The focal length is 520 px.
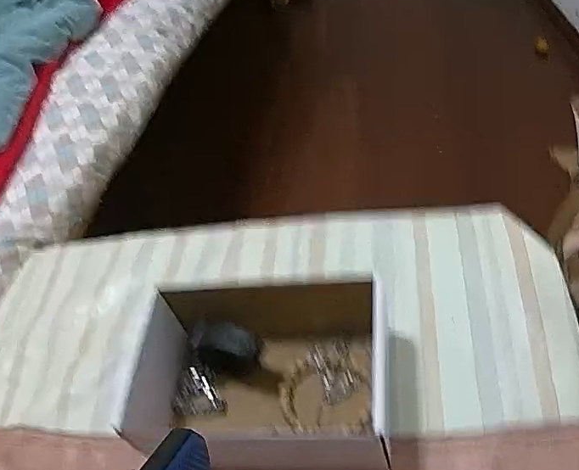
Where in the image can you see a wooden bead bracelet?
(324, 380)

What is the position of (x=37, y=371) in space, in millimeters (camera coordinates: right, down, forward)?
(-251, 121, 455)

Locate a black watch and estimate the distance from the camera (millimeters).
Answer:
[227,342], 362 millimeters

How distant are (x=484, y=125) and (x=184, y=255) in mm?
1026

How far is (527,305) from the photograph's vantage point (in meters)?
0.377

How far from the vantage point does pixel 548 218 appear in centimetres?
102.1

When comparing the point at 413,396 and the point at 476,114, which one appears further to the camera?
the point at 476,114

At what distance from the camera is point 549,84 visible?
1.378m

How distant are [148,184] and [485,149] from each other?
88.0 cm

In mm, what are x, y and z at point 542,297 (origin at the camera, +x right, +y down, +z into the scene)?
(199, 48, 378)

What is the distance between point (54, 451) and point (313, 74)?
145.1 cm

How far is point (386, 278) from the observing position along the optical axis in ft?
1.431

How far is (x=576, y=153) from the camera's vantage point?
860 millimetres

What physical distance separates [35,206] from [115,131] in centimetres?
19.3

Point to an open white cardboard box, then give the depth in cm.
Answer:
[256,448], 30.4 cm

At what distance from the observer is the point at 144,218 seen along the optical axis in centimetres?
128.9

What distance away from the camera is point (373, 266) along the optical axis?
0.448m

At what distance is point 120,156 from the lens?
0.782 metres

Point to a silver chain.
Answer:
[197, 393]

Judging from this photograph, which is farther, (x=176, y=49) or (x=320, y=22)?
(x=320, y=22)

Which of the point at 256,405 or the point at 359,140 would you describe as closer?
the point at 256,405
